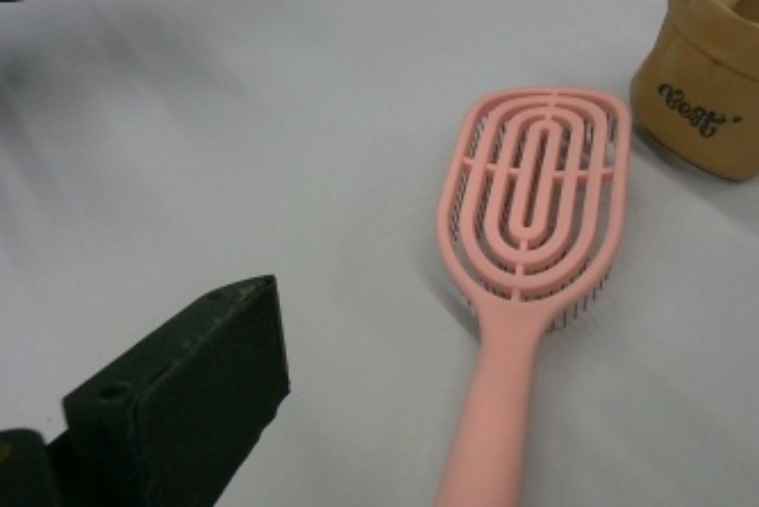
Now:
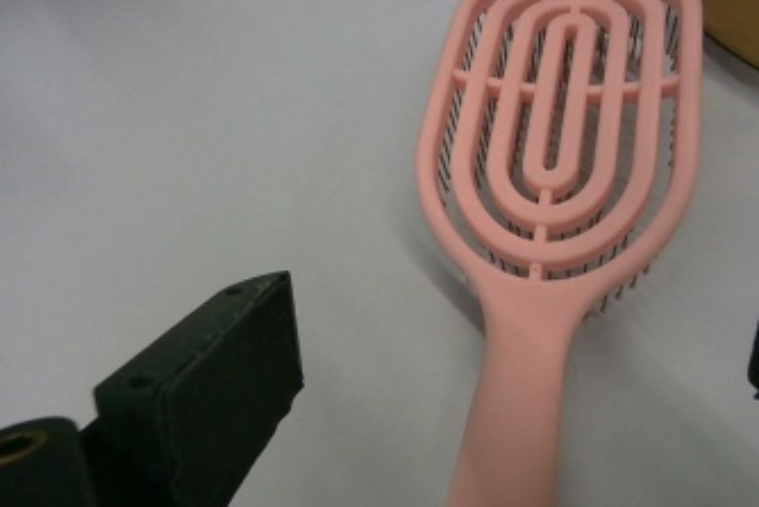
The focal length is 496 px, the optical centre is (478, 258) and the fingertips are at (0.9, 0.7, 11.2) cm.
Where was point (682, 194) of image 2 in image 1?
[614, 245]
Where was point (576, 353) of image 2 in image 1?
[544, 357]
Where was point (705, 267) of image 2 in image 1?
[640, 298]
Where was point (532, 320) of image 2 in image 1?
[512, 330]
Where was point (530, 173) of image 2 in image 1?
[513, 230]
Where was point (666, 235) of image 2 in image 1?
[603, 272]
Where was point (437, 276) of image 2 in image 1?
[447, 302]
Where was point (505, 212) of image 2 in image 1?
[496, 255]
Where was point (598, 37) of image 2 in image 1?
[563, 137]
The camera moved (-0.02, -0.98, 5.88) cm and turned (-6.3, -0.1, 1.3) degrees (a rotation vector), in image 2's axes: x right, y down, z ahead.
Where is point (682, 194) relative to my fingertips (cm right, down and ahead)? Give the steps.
Match in image 1: (614, 245)
Lens distortion: small
Corrected for the turn = (614, 245) rotated by (6.3, 0.1, -1.3) degrees = (615, 187)
Shift in x = 615 − 682 = -67 px
Pixels from centre = 615 − 478 = 137 px
Depth = (focal length × move right − pixels from centre × move ahead) ÷ shift = (496 × (-0.02) − 137 × 5.88) ÷ (-67) = (-9.92 − 805.56) ÷ (-67) = -815.48 ÷ (-67) = 12.2 cm
Right of the camera = (x − centre x) × depth ÷ focal length = (682 − 478) × 12.2 ÷ 496 = 5.0 cm
Down from the camera = (y − centre y) × depth ÷ focal length = (194 − 258) × 12.2 ÷ 496 = -1.6 cm
From the fingertips = (right, down, depth) − fingertips = (5.0, -1.6, 12.2) − (0.9, 0.7, 11.2) = (4.1, -2.3, 1.0) cm
Would closing now pinch that exact spot? no
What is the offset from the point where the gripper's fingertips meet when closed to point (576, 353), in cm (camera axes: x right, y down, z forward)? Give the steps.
Match in image 1: (544, 357)
Lens distortion: small
Corrected for the turn = (544, 357) rotated by (6.3, 0.1, -1.3) degrees = (545, 300)
Shift in y = 300 − 353 = -53 px
Pixels from centre = 300 − 258 = 42 px
Depth = (focal length × move down − pixels from centre × move ahead) ÷ shift = (496 × (-0.98) − 42 × 5.88) ÷ (-53) = (-486.08 − 246.96) ÷ (-53) = -733.04 ÷ (-53) = 13.8 cm
Right of the camera = (x − centre x) × depth ÷ focal length = (576 − 478) × 13.8 ÷ 496 = 2.7 cm
Down from the camera = (y − centre y) × depth ÷ focal length = (353 − 258) × 13.8 ÷ 496 = 2.6 cm
From the fingertips = (right, down, depth) − fingertips = (2.7, 2.6, 13.8) − (0.9, 0.7, 11.2) = (1.8, 1.9, 2.6) cm
Would closing now pinch that exact spot? no
